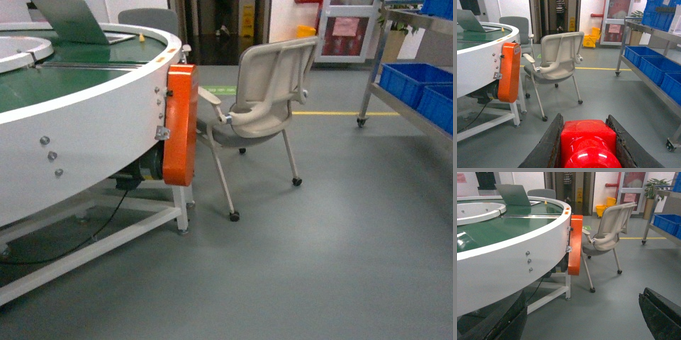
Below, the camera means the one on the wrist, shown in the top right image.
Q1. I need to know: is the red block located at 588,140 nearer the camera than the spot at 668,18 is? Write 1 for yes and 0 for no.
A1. 1

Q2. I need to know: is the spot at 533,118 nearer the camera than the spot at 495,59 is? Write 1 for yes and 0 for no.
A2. 0

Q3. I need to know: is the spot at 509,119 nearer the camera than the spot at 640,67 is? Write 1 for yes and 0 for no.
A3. 1

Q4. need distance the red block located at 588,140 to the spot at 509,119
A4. 157 cm

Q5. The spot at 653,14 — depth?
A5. 167 cm

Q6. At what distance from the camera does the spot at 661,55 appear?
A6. 185 cm

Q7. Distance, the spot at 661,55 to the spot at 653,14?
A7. 54 cm

